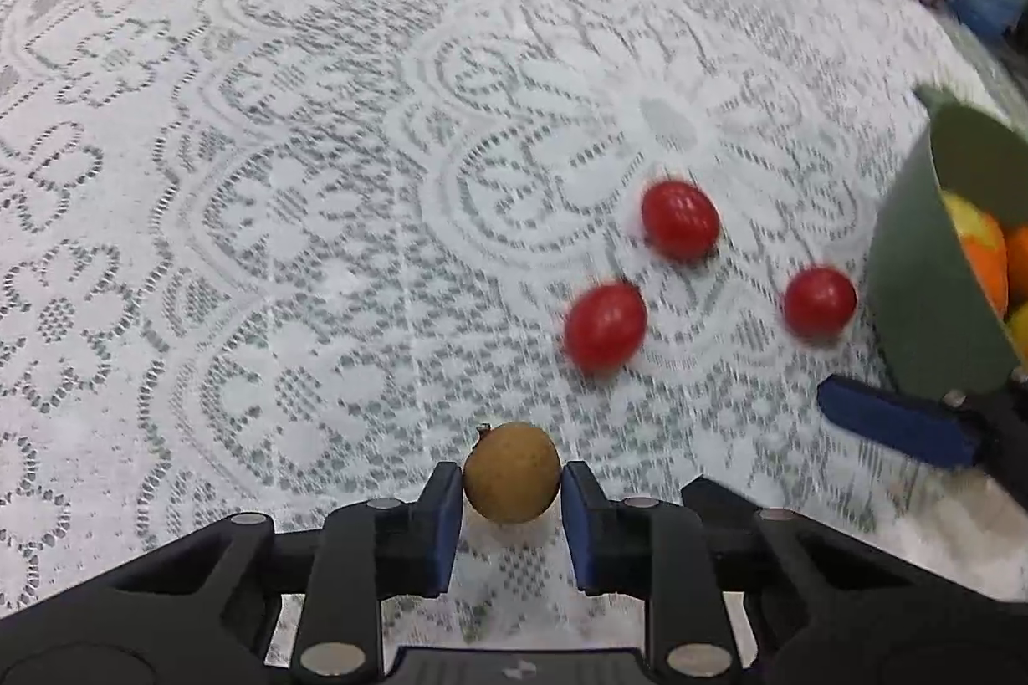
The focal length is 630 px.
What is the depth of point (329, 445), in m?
0.184
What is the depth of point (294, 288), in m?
0.205
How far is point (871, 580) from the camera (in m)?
0.075
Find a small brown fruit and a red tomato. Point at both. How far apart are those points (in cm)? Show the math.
Small brown fruit: at (513, 471), depth ≈ 14.6 cm
Red tomato: at (680, 217), depth ≈ 23.0 cm
Difference in the image plane ≈ 9.9 cm
Depth difference = 23.0 - 14.6 = 8.4 cm
Straight-line distance = √(difference in the image plane² + depth difference²) = √(9.9² + 8.4²) = 13.0 cm
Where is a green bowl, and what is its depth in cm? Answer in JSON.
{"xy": [940, 334], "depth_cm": 19.7}
